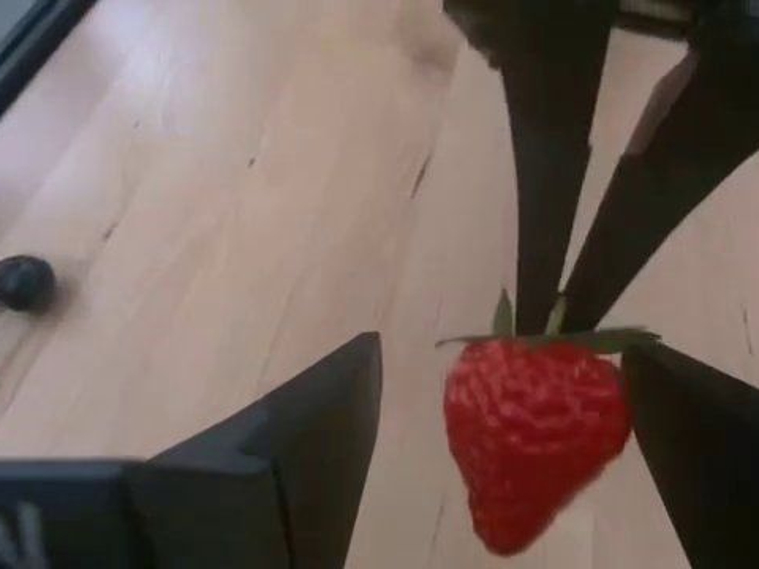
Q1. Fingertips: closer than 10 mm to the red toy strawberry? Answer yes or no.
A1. No

